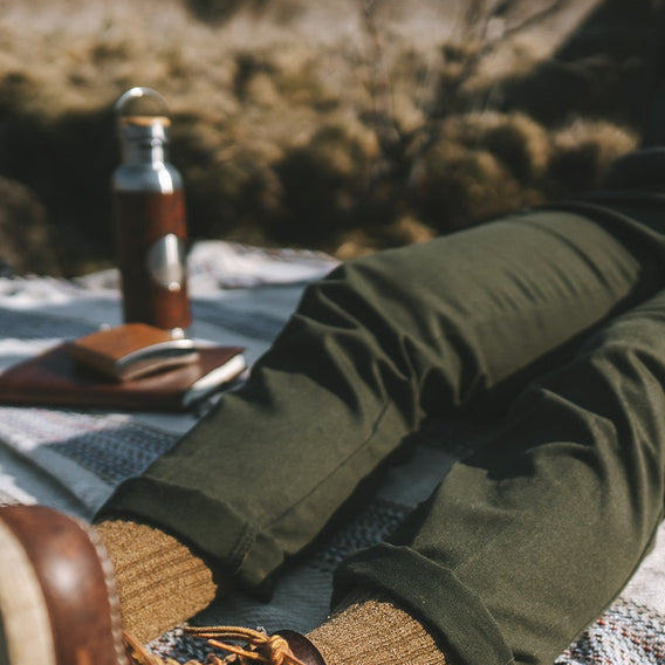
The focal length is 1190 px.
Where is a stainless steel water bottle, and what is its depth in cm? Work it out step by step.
Position in the image: (149, 216)
Edge pixels: (137, 87), (159, 327)
Span in the image = √((159 − 137)² + (327 − 87)²) = 241 px
Physical span ≈ 29.6 cm
Depth = focal length × physical span / span in the image = 1190 × 29.6 / 241 = 146.2 cm
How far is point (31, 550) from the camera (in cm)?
56.8
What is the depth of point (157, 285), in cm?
149.7
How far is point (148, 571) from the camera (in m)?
0.857
